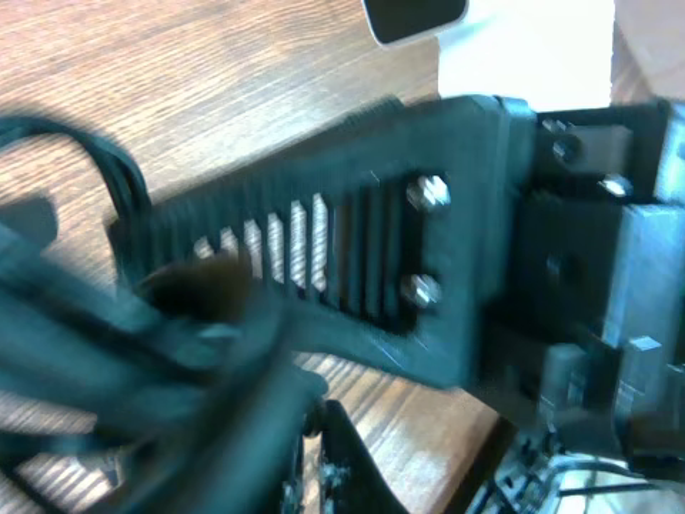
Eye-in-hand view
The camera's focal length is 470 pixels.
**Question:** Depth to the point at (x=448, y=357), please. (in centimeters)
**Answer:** 9.9

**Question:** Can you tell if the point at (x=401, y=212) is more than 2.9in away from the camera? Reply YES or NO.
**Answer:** YES

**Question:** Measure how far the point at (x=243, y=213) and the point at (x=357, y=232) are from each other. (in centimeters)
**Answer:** 2.3

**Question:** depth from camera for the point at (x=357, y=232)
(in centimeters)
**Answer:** 9.5

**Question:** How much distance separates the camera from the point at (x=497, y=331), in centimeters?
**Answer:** 9.8

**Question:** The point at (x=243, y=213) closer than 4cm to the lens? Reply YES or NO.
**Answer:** NO

